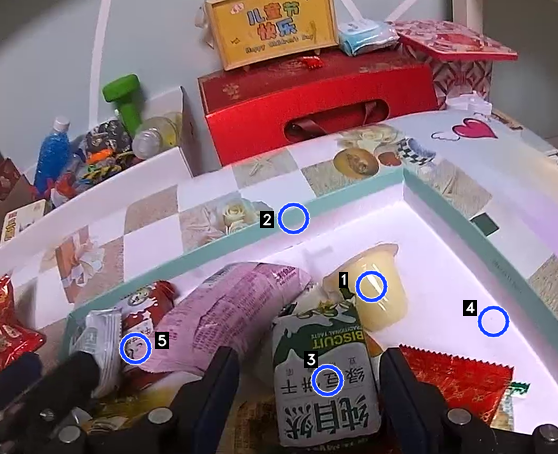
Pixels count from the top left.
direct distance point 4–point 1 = 3 inches
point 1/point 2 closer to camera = point 1
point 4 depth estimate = 6 inches
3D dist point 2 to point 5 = 6 inches
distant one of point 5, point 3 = point 5
